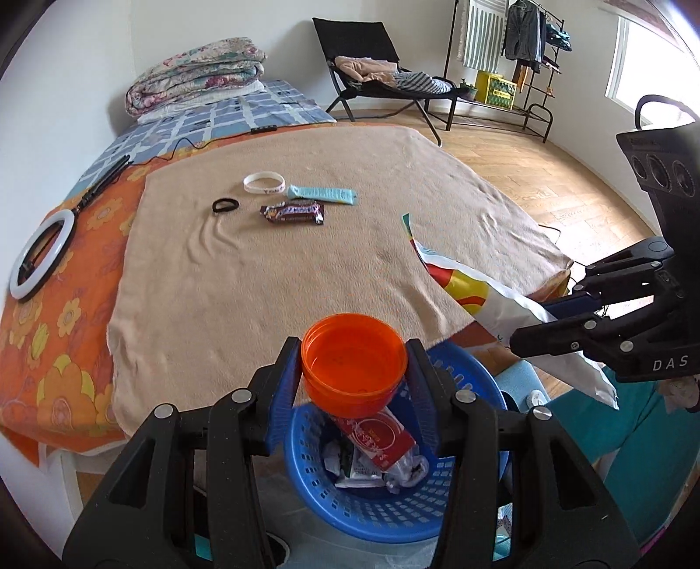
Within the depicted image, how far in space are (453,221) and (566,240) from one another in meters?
0.986

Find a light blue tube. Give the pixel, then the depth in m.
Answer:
(324, 194), 0.371 m

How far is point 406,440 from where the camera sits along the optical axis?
1.245ft

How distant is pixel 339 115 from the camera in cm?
159.5

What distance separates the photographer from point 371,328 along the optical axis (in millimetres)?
124

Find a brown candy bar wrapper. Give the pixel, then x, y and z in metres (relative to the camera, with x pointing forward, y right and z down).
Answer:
[293,213], at (0.332, -0.073, -0.079)

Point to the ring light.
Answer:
(37, 254)

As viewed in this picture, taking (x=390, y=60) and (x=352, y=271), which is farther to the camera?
(x=390, y=60)

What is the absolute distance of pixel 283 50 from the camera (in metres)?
1.257

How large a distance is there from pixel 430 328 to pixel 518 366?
0.450m

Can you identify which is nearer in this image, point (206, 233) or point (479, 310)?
point (479, 310)

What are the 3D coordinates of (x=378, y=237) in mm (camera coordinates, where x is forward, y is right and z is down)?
(332, 34, -48)

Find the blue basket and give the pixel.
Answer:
(394, 517)

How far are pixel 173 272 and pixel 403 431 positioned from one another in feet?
1.345

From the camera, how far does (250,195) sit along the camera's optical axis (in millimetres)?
375

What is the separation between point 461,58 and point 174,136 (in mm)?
1836

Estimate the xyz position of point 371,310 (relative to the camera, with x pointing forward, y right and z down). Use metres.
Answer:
(0.264, 0.020, 0.034)

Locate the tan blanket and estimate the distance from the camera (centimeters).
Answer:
(263, 285), 27.2 centimeters

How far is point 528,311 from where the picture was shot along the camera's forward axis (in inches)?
4.73

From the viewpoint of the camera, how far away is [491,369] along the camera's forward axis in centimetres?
53.6

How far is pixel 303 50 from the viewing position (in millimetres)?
1296

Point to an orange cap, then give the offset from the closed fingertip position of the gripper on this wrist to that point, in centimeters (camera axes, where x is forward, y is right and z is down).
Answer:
[353,363], offset (-1.1, 0.1, 0.5)

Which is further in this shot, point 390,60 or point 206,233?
point 390,60
